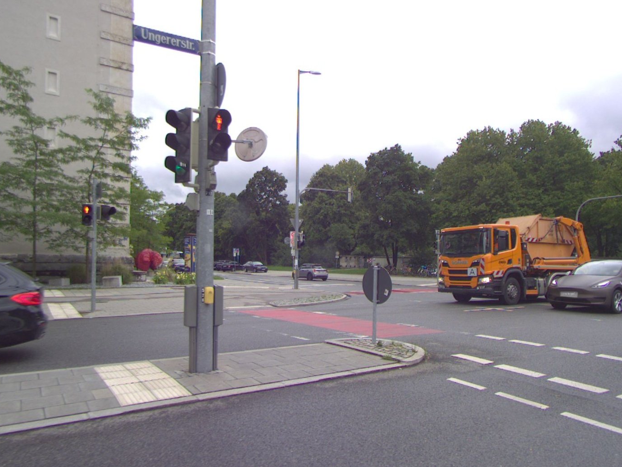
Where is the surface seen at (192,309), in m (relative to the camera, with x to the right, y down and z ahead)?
(-1.43, 0.88, 5.28)

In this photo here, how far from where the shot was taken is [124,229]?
2058 centimetres

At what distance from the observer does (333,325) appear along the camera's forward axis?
9.63 m

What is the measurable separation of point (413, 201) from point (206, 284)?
143 ft

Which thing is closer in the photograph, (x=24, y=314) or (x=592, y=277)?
(x=24, y=314)

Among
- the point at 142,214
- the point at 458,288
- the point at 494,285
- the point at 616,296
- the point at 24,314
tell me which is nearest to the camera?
the point at 24,314

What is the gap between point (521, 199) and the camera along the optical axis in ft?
134

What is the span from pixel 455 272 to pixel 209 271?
13.8 metres

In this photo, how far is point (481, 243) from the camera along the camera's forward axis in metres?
18.5

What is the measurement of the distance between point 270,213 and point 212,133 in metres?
73.3

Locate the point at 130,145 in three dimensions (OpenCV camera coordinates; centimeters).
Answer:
(-897, -419, 2179)

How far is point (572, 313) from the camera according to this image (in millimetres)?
12407

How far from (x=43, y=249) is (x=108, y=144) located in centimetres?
681

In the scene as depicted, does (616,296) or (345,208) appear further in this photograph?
(345,208)

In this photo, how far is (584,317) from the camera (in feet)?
37.6

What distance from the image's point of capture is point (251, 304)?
14624 millimetres

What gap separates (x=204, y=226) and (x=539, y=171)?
43.1 metres

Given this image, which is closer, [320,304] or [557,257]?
[320,304]

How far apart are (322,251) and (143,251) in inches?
1390

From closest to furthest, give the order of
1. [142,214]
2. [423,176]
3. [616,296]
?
[616,296]
[142,214]
[423,176]

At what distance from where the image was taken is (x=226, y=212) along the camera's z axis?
7695cm

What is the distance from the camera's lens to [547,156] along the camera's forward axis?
4219 cm

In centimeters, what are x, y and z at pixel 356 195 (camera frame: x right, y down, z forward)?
(559, -449, 5498)
